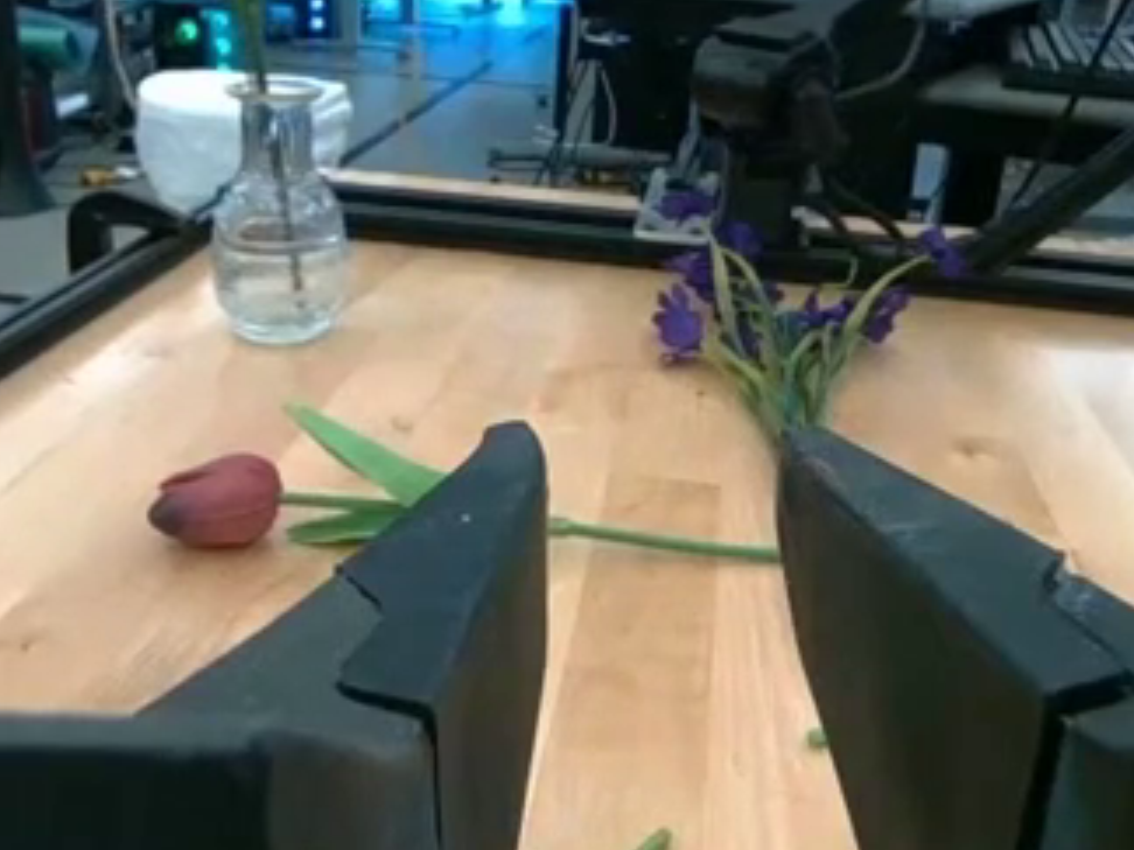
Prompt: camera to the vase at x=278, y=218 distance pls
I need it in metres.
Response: Roughly 0.590 metres.

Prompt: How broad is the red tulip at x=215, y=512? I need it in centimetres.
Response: Roughly 4.3 centimetres.

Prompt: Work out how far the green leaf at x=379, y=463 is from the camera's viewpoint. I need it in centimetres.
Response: Roughly 47.5 centimetres.

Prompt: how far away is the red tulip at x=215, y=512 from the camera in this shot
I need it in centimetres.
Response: Roughly 40.9 centimetres.

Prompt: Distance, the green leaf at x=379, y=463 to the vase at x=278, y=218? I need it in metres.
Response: Roughly 0.175 metres.

